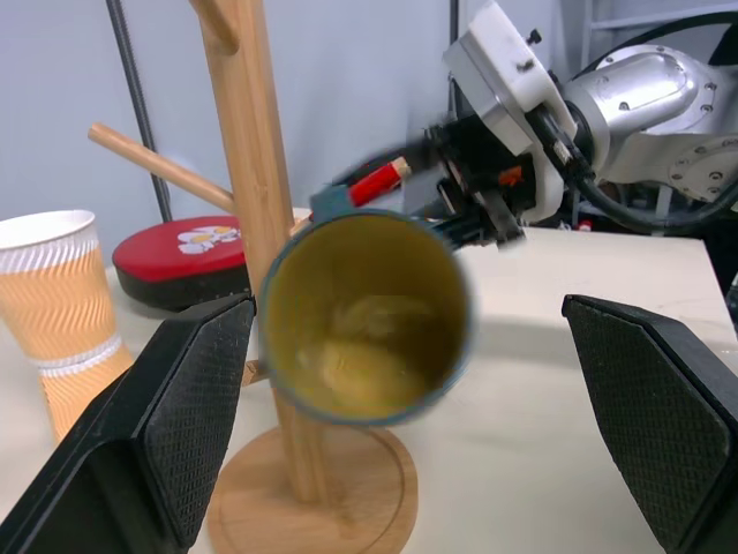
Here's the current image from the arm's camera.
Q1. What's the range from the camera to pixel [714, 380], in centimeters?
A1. 6.4 cm

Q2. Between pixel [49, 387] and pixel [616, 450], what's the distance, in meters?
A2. 0.341 m

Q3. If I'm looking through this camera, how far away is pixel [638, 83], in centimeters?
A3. 22.7 cm

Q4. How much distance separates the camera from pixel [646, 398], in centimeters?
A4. 7.2 cm

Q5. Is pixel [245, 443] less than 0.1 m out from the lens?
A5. no

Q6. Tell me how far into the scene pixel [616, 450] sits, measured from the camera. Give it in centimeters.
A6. 8.3 cm

